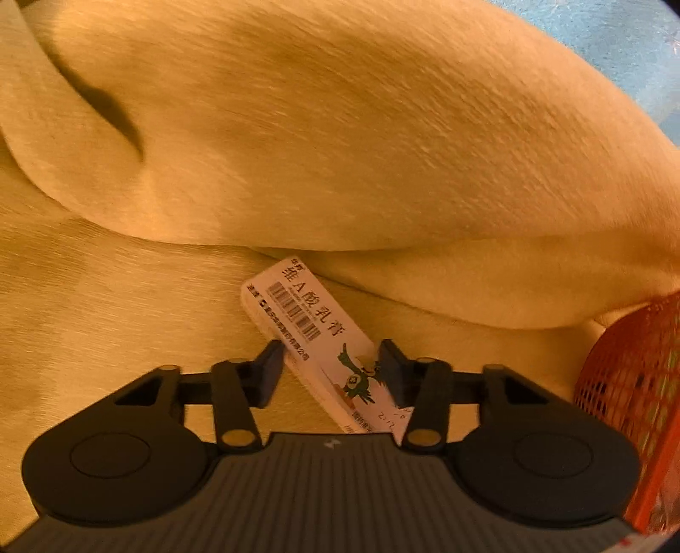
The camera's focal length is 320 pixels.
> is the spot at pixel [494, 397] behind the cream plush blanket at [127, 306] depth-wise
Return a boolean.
False
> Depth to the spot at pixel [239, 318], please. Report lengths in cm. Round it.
16
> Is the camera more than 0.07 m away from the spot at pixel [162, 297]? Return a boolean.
True
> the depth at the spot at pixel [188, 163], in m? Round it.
0.12
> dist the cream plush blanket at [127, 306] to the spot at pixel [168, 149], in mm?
90
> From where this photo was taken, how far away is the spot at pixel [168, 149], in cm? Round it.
12
